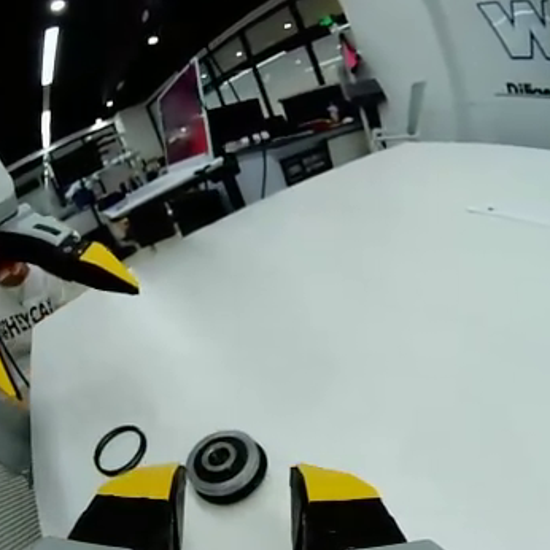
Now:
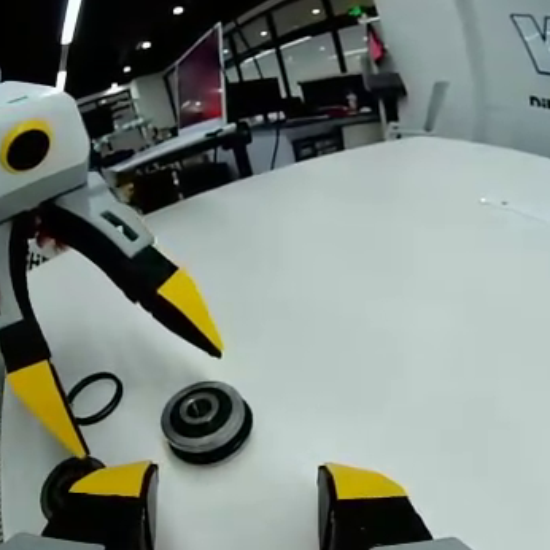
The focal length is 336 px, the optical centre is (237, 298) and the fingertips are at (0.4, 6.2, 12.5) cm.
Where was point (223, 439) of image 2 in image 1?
[242, 482]
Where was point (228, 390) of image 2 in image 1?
[242, 437]
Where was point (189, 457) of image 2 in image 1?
[213, 499]
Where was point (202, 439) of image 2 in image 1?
[224, 484]
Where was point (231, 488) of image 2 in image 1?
[251, 525]
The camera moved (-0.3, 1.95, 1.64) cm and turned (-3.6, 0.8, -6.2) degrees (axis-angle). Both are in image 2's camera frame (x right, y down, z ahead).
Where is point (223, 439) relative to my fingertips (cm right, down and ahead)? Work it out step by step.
Same point in image 1: (242, 482)
Lens distortion: too large to triangulate
Depth by eye ≈ 14.3 cm
Right of the camera ≈ -0.6 cm
Down from the camera ≈ 6.4 cm
From the fingertips = (right, down, depth) - fingertips = (-0.6, 6.4, 14.3) - (0.4, 6.2, 12.5) = (-1.0, 0.2, 1.8) cm
Between the fingers? no
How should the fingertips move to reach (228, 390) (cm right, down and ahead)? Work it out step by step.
Same point in image 1: (242, 437)
Lens distortion: too large to triangulate
Depth by eye ≈ 16.4 cm
Right of the camera = (x - centre x) * depth / focal length = (228 - 237) * 16.4 / 336 = -0.4 cm
Down from the camera = (y - centre y) * depth / focal length = (390 - 298) * 16.4 / 336 = 4.5 cm
From the fingertips = (right, down, depth) - fingertips = (-0.4, 4.5, 16.4) - (0.4, 6.2, 12.5) = (-0.8, -1.7, 3.9) cm
Between the fingers? no
